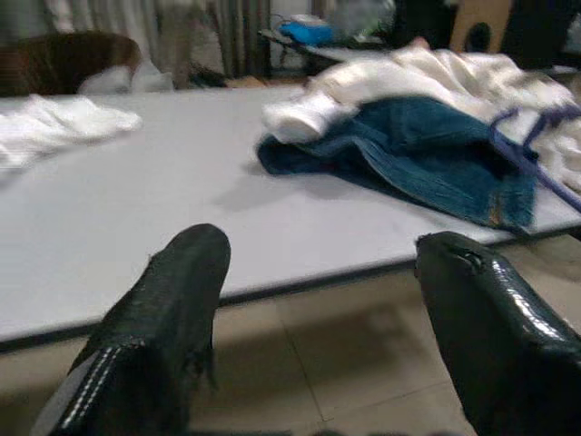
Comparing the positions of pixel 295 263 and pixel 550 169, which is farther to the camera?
pixel 550 169

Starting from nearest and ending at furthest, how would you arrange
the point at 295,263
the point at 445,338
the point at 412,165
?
the point at 445,338 → the point at 295,263 → the point at 412,165

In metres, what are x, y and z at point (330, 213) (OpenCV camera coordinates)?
(0.038, -0.006, 0.362)

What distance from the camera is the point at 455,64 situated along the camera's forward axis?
1.451 ft

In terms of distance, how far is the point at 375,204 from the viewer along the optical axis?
377 mm

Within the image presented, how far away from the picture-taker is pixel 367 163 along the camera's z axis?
41.3cm

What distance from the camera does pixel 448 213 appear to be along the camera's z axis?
0.365 metres

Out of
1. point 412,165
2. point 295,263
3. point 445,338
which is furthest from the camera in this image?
point 412,165

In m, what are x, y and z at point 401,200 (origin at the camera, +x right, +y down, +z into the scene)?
(0.114, -0.020, 0.385)

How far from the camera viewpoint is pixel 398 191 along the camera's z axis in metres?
0.403

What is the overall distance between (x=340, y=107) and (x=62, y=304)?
0.350 metres

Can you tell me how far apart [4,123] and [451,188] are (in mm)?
649

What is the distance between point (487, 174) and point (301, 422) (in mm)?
718

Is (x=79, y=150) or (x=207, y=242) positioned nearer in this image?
(x=207, y=242)

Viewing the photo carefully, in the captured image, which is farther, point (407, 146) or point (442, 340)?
point (407, 146)

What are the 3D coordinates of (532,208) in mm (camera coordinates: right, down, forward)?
(223, -11, 339)

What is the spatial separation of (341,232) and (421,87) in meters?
0.213

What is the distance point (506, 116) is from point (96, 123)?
57.8cm

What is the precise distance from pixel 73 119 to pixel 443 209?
1.898 ft

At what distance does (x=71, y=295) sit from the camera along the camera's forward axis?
0.276m

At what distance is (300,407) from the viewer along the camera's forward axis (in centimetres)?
87.3

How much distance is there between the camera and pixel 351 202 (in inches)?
15.00

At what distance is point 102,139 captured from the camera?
21.90 inches
